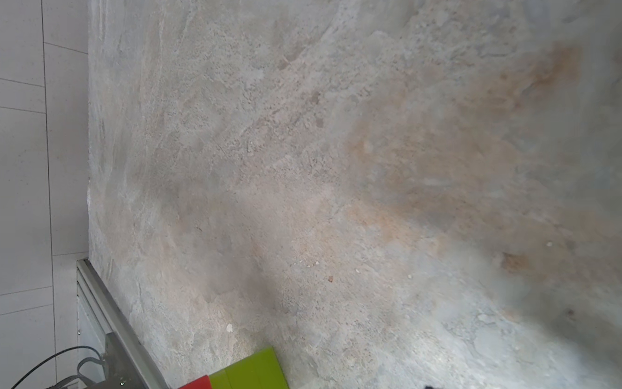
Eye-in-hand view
the lime-green stem at (253,385) camera range: 19.2 cm
the spot at pixel (20,347) range from camera: 57.4 cm
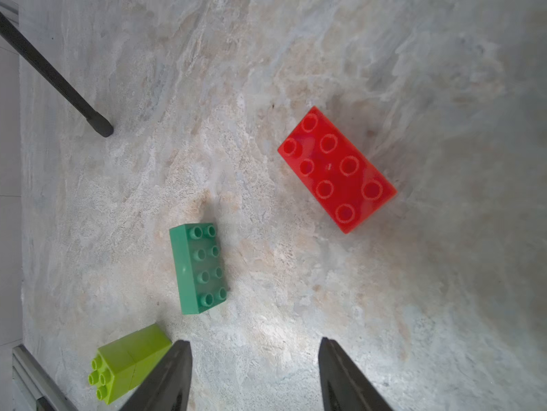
the red brick at (336,169) camera range: 13.1 cm
the spot at pixel (171,70) range from camera: 22.6 cm
